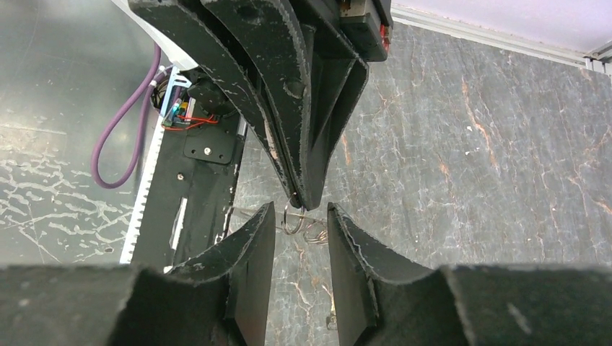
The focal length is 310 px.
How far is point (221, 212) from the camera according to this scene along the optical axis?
44.9 cm

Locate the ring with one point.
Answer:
(291, 219)

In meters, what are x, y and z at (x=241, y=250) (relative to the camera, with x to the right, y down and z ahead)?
(-0.018, 0.022, 0.090)

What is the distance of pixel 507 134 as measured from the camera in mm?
563

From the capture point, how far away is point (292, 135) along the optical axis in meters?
0.131

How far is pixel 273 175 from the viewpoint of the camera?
47.4 cm

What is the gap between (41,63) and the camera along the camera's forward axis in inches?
17.62

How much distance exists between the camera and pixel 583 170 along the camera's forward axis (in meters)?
0.575

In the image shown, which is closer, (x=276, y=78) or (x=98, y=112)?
(x=276, y=78)

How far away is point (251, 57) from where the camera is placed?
4.01 inches

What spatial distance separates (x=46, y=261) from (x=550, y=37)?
97.6 cm

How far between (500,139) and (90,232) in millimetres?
669

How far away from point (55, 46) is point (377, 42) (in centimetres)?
53.0

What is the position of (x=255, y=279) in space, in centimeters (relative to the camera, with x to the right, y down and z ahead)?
(-1.3, 2.8, 8.3)

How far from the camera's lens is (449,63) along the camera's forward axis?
1.885ft

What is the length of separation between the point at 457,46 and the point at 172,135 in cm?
53.4

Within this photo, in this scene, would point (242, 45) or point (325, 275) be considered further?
point (325, 275)

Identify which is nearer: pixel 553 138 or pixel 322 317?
pixel 322 317
